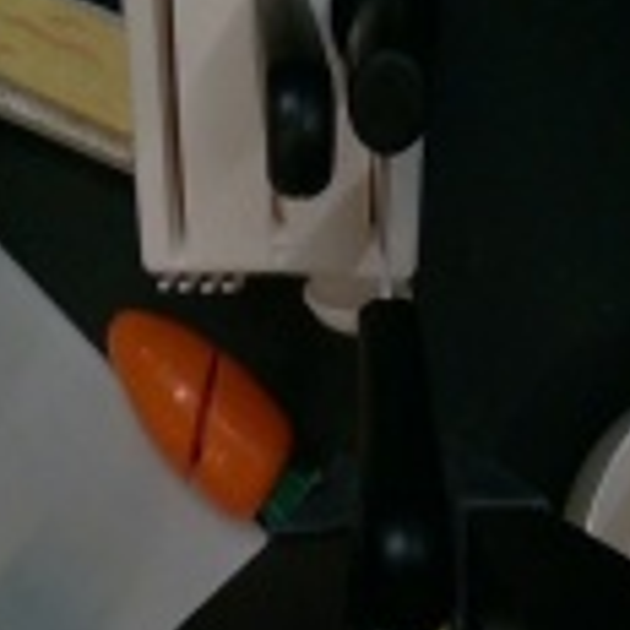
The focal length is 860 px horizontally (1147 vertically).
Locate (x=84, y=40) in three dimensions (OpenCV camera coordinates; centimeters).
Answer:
(-8.0, -7.1, 30.5)

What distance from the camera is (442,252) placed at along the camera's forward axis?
0.324m

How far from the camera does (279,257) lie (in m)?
0.225

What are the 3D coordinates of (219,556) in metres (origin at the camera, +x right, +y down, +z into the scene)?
(-0.035, 0.068, 0.318)

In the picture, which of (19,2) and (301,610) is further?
(19,2)

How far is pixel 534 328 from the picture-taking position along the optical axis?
1.048 feet

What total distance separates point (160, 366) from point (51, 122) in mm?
79

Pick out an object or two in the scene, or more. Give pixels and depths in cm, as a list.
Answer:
- carrot [214,410]: 29.7 cm
- black cleaver handle [382,62]: 16.9 cm

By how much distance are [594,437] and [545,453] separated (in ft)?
0.063

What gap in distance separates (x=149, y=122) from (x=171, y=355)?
95 millimetres

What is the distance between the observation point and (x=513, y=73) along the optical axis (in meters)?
0.329

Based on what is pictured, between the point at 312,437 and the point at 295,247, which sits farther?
the point at 312,437

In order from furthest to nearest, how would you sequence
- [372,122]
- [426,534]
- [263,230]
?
[263,230], [372,122], [426,534]

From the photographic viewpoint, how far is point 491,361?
31.9 centimetres

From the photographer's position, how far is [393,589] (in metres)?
0.112

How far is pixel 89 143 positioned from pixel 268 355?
0.086m

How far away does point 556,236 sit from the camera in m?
0.322

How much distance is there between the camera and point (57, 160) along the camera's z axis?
0.335 m
